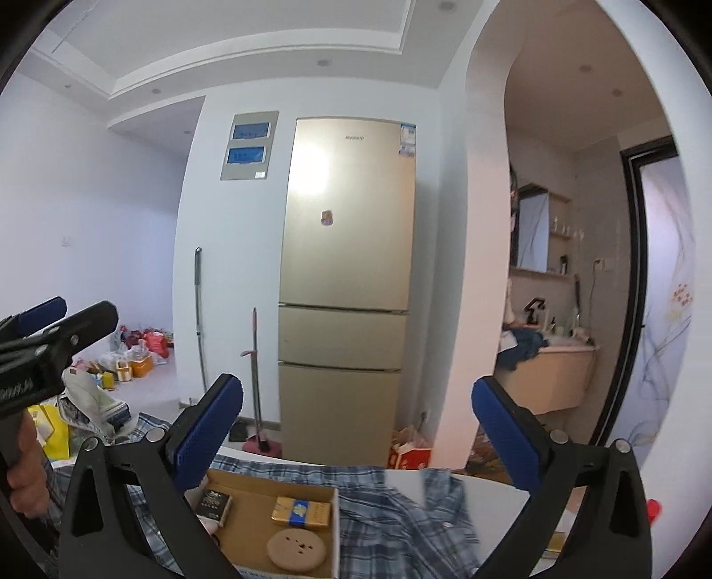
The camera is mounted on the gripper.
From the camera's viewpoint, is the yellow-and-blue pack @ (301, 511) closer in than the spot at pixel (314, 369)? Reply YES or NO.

YES.

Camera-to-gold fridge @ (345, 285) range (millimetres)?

1086

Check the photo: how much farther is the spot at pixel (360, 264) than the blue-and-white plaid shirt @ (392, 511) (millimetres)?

743

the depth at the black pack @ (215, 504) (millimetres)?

294

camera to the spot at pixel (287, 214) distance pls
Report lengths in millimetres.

1057

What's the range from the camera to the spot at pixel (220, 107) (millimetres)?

1462

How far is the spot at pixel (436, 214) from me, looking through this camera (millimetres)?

1574

